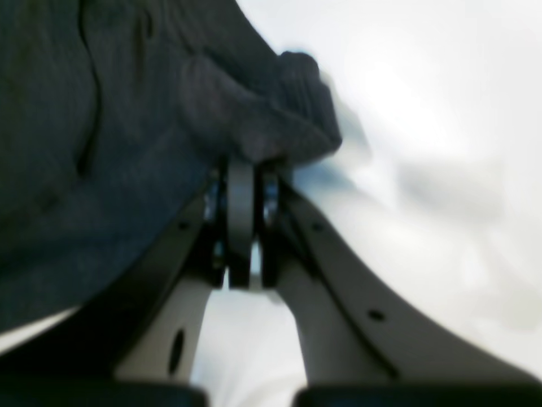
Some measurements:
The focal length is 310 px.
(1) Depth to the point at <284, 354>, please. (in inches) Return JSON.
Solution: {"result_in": 7.6}
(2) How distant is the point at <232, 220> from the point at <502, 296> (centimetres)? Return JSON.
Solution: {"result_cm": 14.6}
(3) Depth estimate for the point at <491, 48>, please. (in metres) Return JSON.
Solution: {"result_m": 0.136}
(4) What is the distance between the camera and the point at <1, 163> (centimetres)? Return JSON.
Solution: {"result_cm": 15.5}
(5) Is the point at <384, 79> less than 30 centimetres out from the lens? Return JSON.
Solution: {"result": true}
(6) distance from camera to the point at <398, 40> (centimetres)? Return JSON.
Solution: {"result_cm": 14.2}
